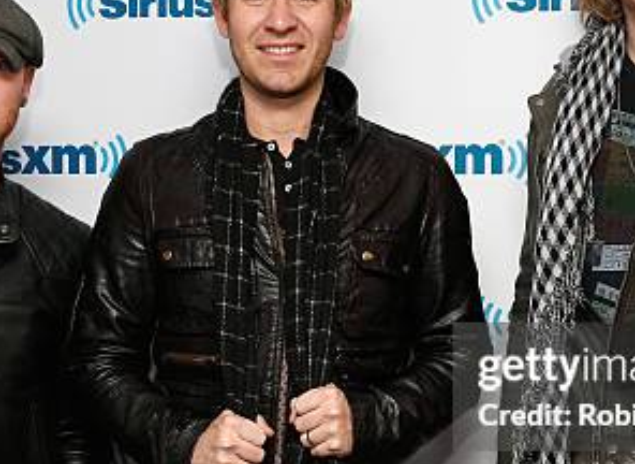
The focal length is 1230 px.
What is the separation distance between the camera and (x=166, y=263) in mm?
1935

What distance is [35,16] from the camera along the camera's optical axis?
2591mm

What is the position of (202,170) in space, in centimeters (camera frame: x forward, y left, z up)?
(197, 18, 10)

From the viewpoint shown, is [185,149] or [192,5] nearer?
[185,149]

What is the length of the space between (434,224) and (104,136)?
0.89m

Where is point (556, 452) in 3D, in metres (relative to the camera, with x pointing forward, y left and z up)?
(1.88, -0.37, -0.34)

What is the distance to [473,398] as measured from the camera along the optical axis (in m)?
2.02

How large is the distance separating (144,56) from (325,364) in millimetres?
972

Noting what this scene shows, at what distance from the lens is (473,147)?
2.46 m

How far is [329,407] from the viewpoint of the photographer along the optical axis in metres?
1.78

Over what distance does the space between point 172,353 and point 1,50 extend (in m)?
0.56

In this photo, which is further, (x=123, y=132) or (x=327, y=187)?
(x=123, y=132)

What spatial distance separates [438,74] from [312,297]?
29.9 inches

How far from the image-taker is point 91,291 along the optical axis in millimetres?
1978

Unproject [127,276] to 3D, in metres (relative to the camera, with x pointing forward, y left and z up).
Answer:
(1.95, 0.30, -0.07)

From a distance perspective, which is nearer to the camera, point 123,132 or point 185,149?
point 185,149

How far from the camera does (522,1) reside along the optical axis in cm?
243

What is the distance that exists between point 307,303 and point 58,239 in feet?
1.55

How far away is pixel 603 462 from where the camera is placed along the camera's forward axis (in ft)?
5.99

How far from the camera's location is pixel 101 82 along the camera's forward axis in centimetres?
258

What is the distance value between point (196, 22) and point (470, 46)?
567mm
